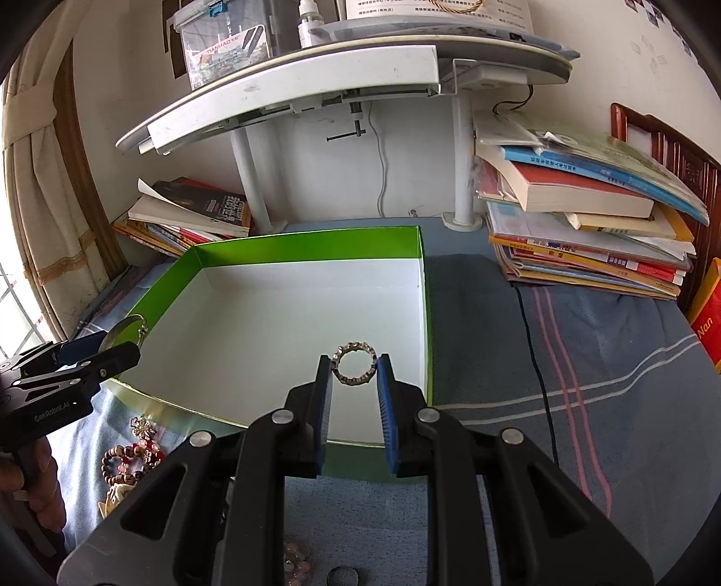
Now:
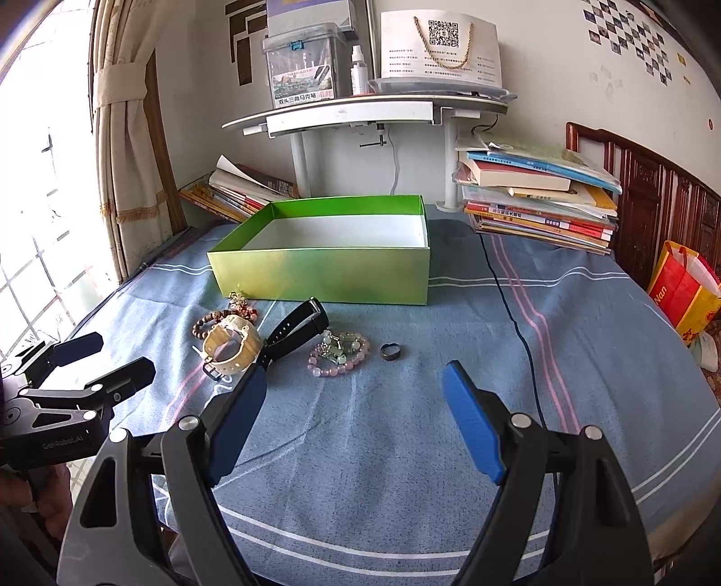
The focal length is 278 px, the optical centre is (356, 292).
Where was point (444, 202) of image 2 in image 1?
[453, 214]
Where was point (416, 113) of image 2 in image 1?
[401, 70]
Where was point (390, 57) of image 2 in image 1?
[360, 3]
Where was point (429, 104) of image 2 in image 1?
[430, 51]
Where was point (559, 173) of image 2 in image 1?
[643, 191]
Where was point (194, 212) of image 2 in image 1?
[132, 248]
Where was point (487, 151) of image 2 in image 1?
[536, 147]
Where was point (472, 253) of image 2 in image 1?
[506, 330]
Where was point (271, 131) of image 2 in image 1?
[157, 146]
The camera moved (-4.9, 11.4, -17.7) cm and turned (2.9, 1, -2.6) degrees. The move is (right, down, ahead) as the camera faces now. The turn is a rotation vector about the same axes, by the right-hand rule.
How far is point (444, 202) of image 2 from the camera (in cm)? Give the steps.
In image 1: (453, 214)
Lens distortion: too large to triangulate
Depth ~ 62.1 cm
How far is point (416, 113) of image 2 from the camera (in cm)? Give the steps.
In image 1: (401, 70)
Lens distortion: too large to triangulate
Depth ~ 31.0 cm
